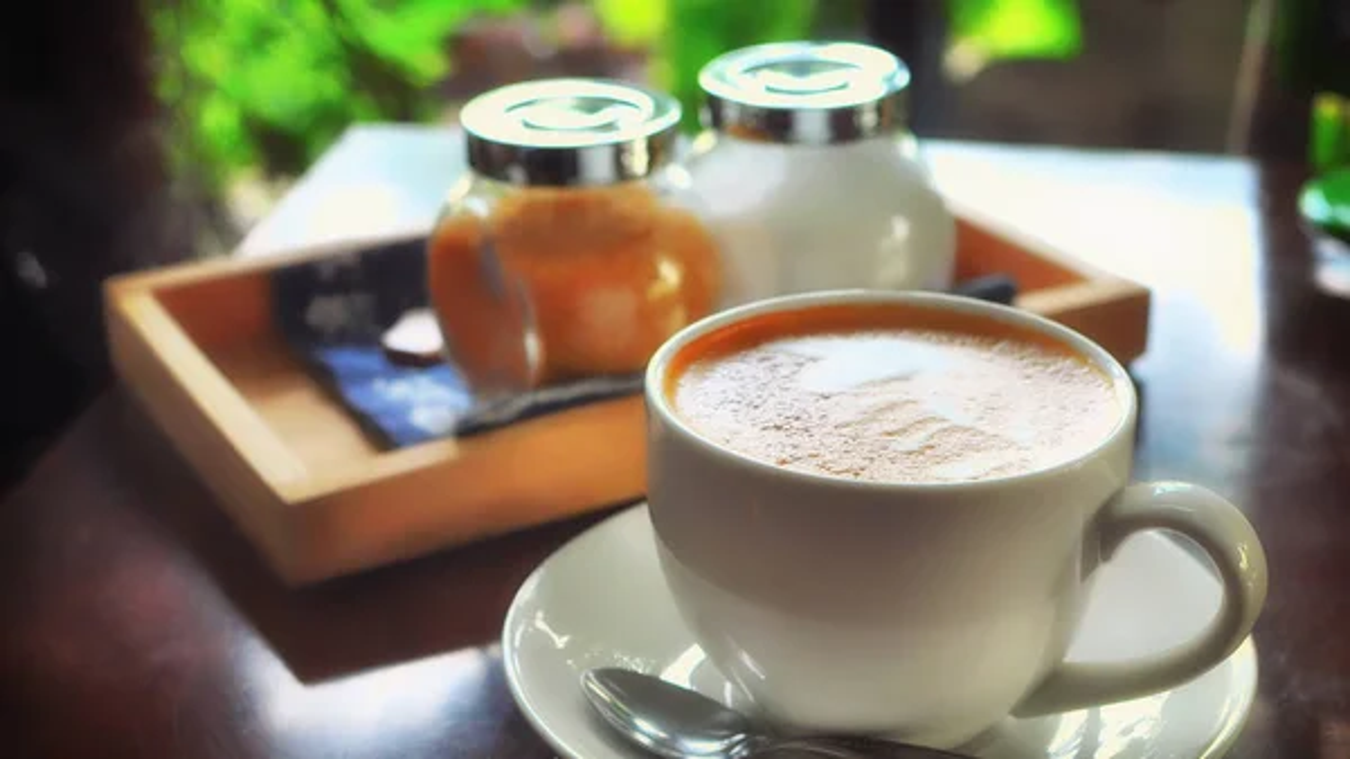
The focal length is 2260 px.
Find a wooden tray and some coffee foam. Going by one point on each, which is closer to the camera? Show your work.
Wooden tray: at (448, 480), depth ~ 56.2 cm
Coffee foam: at (901, 406), depth ~ 48.5 cm
Compare the depths: 48.5 < 56.2
Answer: coffee foam
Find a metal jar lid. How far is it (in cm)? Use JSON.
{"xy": [570, 131], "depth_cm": 59.3}
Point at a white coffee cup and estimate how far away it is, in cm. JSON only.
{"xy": [921, 566], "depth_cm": 45.2}
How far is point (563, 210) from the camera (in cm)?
60.1
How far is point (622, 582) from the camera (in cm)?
52.6
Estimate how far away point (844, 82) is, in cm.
62.5
